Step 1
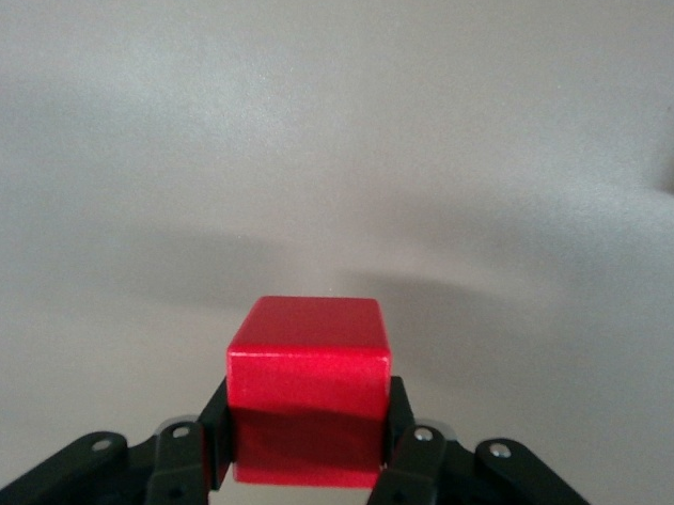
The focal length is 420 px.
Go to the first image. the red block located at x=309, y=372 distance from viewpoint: 12 cm
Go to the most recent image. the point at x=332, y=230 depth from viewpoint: 27 cm
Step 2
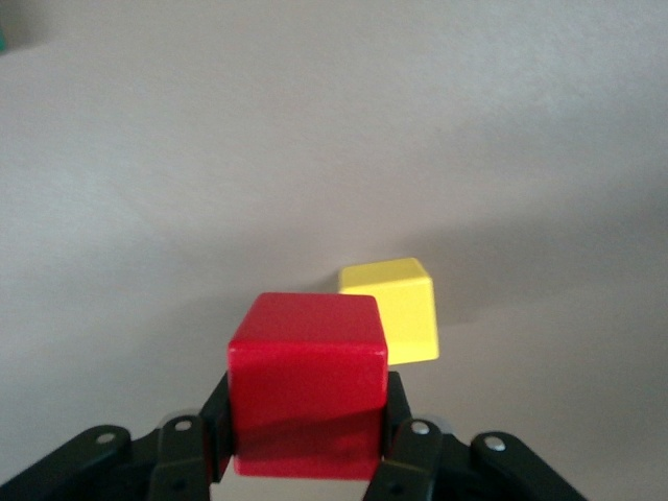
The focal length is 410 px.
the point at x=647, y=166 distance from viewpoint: 25 cm
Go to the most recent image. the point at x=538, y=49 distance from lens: 24 cm
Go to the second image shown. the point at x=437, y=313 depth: 28 cm
